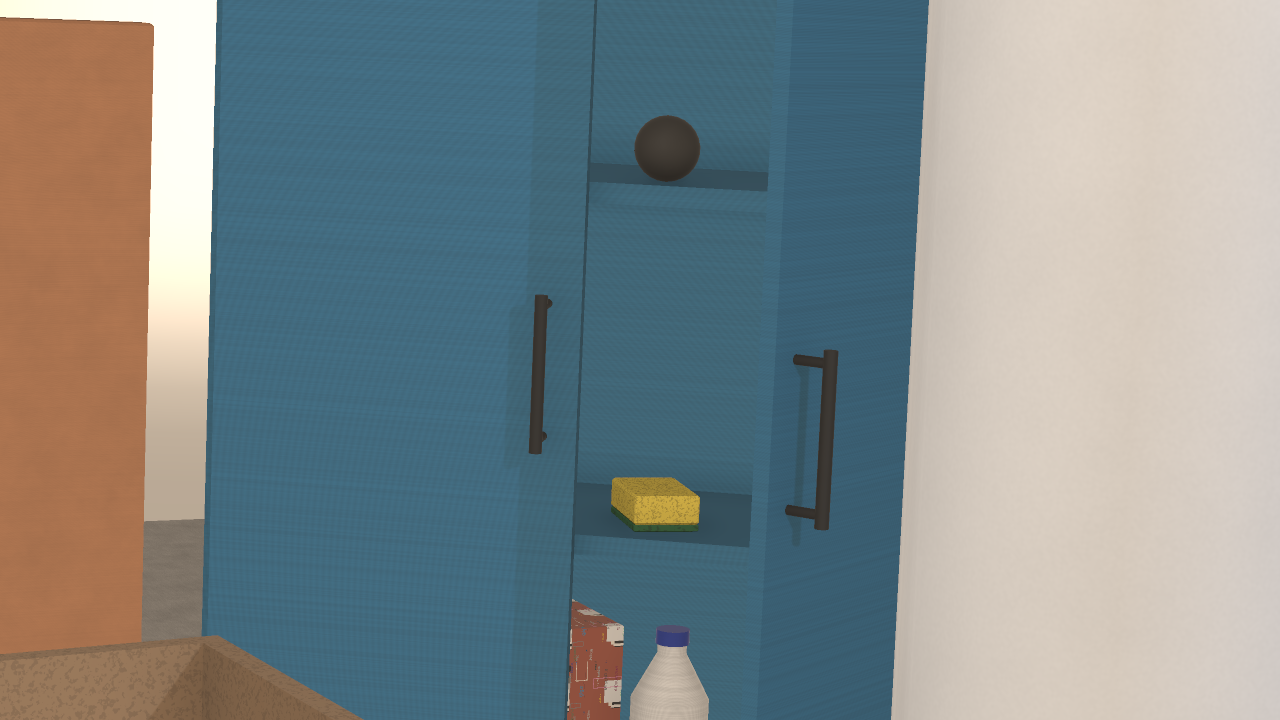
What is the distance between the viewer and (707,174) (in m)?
2.506

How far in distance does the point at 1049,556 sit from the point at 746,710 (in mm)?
1696

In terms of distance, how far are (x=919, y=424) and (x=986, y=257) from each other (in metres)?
0.033

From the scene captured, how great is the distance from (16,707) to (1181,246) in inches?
25.64

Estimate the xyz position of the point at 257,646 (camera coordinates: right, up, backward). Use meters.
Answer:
(-0.334, -0.251, -2.433)

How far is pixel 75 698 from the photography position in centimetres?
97.0

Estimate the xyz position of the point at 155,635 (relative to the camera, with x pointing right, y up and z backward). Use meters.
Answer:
(-0.795, -0.452, -4.565)

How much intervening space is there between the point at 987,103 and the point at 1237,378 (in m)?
0.054

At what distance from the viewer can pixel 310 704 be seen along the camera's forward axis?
91.6 cm

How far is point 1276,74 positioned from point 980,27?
4.3 centimetres

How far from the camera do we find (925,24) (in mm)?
2170

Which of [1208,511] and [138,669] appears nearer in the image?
[1208,511]

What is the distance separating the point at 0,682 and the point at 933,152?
0.612 m

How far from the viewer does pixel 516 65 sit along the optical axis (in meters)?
2.331

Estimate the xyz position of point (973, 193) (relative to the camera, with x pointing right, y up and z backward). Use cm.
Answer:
(4.9, 2.4, -40.9)

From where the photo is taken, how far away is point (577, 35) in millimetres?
2320

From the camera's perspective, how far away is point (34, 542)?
159.86 inches

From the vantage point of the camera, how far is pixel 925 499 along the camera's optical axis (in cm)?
42.3

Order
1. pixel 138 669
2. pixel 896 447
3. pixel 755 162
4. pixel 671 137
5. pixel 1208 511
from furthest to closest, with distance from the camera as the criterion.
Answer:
pixel 755 162, pixel 671 137, pixel 896 447, pixel 138 669, pixel 1208 511

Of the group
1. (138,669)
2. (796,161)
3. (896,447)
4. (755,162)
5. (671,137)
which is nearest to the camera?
(138,669)

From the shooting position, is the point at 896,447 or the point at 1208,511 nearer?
the point at 1208,511

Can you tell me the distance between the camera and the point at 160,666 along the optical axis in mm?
985

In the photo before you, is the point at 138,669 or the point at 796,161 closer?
the point at 138,669
